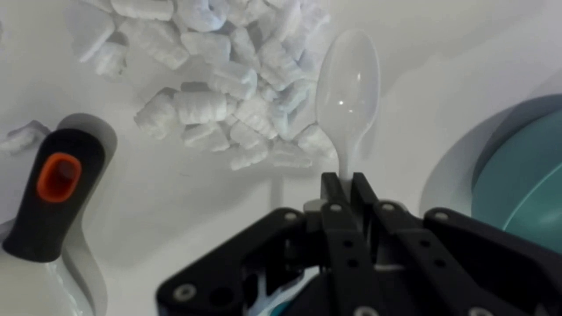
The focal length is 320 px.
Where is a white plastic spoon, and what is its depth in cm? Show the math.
Location: (348, 83)
Edge pixels: (316, 110), (377, 114)
Apparent span = sqrt((377 - 316)^2 + (114 - 110)^2) = 61 px
True span: about 3.3 cm
Depth = focal length * true span / apparent span = 320 * 3.3 / 61 = 17.3 cm
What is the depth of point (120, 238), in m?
0.26
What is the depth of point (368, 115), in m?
0.17
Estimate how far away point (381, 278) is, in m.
0.09
